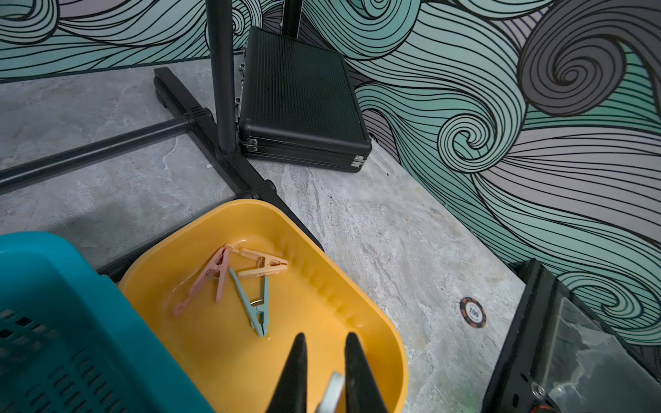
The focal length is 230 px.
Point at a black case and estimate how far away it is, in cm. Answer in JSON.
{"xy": [301, 124], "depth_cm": 35.4}
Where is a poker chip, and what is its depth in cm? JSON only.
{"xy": [473, 314], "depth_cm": 33.8}
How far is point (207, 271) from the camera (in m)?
0.257
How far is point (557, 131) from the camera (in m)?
0.347
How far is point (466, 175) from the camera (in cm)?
46.1
